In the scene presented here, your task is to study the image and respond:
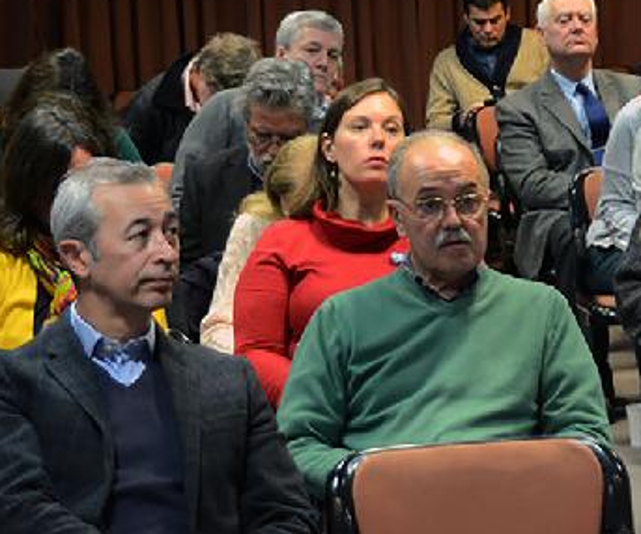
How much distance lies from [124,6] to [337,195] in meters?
6.31

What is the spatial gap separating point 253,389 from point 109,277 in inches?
10.9

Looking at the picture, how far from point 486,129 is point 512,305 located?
388 centimetres

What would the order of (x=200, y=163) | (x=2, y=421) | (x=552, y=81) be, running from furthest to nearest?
1. (x=552, y=81)
2. (x=200, y=163)
3. (x=2, y=421)

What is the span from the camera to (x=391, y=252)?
433 cm

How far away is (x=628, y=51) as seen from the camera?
10929mm

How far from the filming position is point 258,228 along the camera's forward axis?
4.68 meters

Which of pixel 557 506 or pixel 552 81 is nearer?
pixel 557 506

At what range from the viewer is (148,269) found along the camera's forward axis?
3.26 m

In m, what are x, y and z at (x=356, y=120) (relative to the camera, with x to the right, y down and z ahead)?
(0.07, -0.29, 4.33)

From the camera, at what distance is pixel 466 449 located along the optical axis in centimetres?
326

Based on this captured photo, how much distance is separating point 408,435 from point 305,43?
303cm

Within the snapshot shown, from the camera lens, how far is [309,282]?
4.26 metres

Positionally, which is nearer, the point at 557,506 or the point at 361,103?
the point at 557,506

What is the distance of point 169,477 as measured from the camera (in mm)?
3199

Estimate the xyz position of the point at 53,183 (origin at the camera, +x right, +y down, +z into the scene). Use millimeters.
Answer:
(-507, -157, 4099)

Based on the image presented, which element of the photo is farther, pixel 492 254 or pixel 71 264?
pixel 492 254

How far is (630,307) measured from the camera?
4.87m

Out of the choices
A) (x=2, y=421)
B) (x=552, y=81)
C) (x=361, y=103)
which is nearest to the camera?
(x=2, y=421)

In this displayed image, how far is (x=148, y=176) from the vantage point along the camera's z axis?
3353mm

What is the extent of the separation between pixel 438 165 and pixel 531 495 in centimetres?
64

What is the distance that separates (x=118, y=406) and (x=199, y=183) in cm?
229

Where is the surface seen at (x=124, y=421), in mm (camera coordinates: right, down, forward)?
(-293, 230, 3213)
